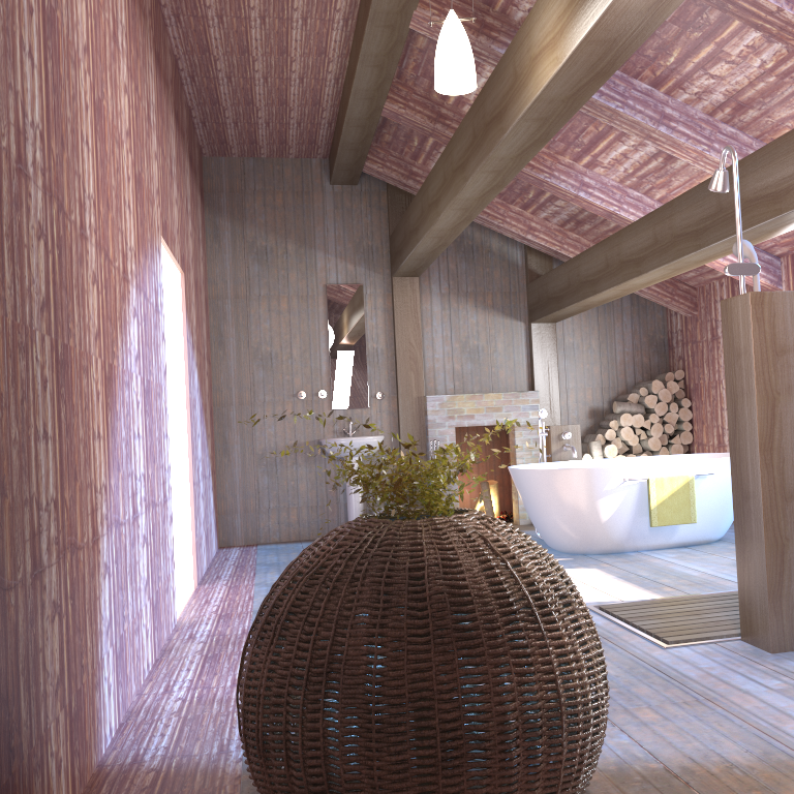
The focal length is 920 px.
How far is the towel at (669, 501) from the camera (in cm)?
657.7
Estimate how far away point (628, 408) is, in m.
8.993
